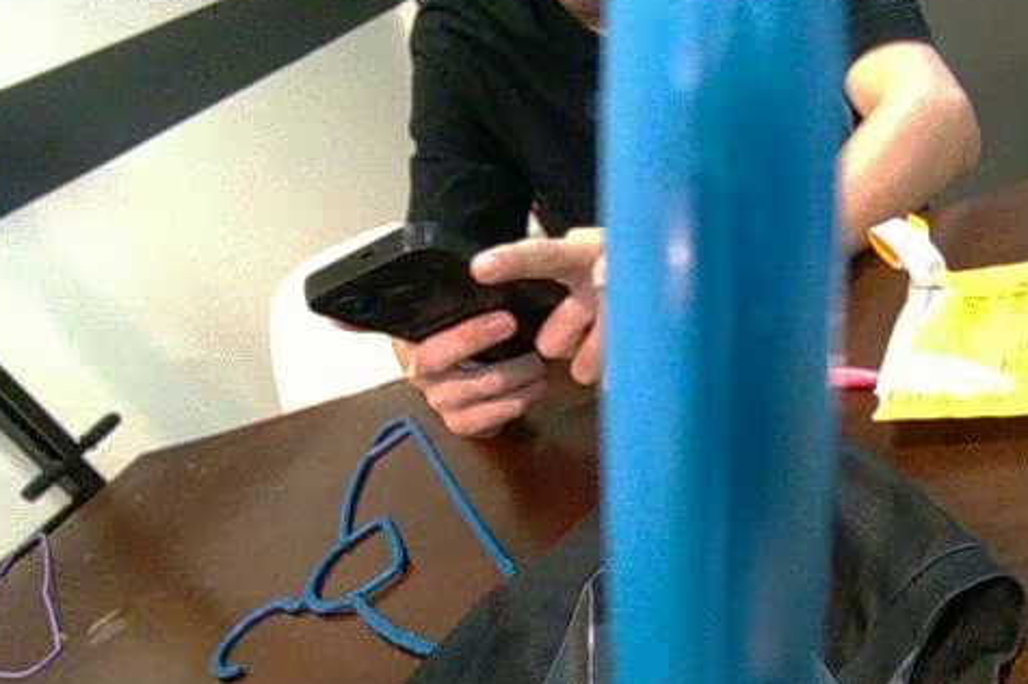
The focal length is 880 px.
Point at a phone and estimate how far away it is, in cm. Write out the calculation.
Pixel: (405, 286)
Endpoints: (340, 260), (547, 317)
Apparent span = √((547 - 340)² + (317 - 260)²) = 215 px
True span ≈ 11.2 cm
Distance from the camera = focal length × true span / apparent span = 880 × 11.2 / 215 = 45.8 cm
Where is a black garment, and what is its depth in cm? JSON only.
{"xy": [505, 63], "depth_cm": 76.9}
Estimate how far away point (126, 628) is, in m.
0.632
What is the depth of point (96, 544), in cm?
82.9
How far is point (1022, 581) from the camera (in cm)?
29.5
